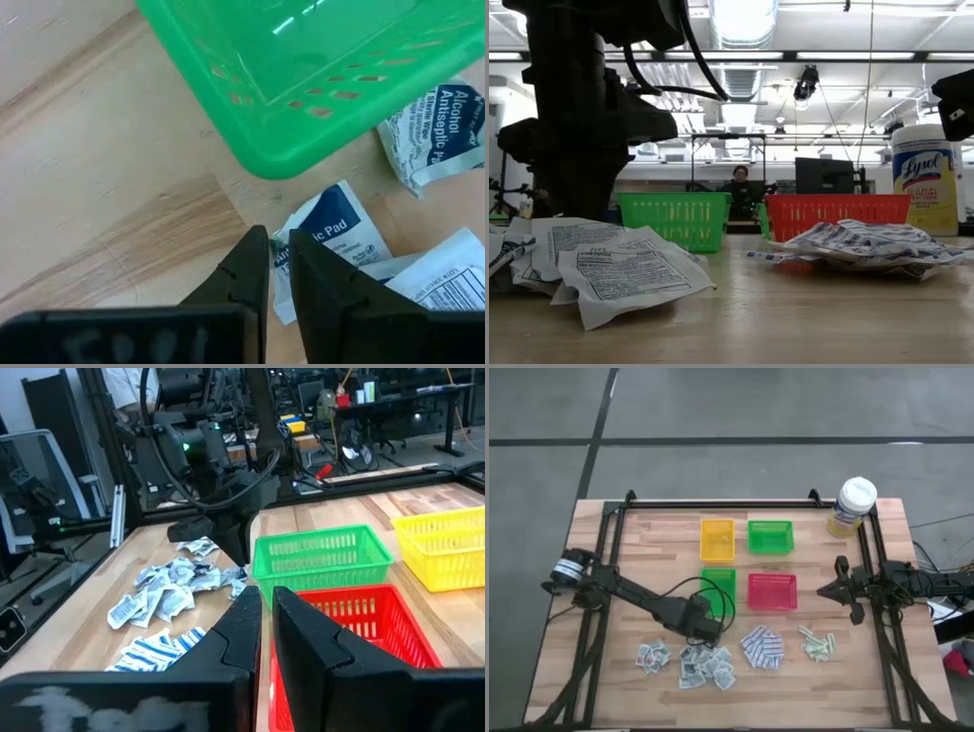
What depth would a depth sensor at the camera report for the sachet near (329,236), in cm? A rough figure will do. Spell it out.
Twelve centimetres
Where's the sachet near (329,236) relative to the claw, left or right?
Right
